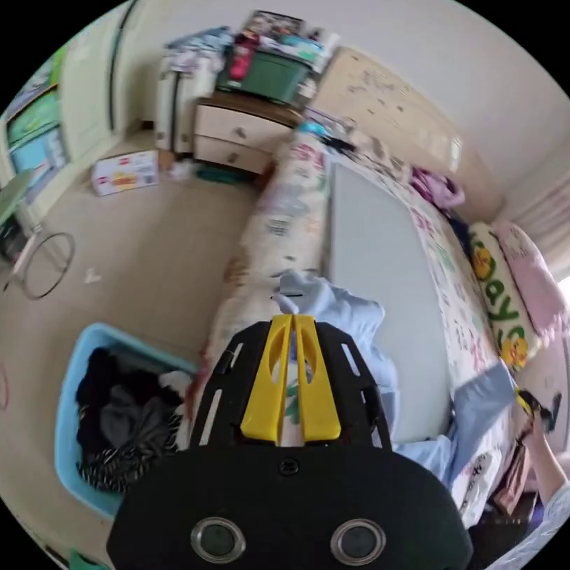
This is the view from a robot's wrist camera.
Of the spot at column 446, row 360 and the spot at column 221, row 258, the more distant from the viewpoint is the spot at column 221, row 258.
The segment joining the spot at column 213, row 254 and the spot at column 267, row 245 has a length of 0.63 m.
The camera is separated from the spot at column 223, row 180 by 1.31 m.
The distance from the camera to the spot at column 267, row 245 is 0.49 m.
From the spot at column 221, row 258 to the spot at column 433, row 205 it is 1.67 m.
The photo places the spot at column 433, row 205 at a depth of 1.29 m.
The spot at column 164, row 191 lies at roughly 1.14 m from the camera.
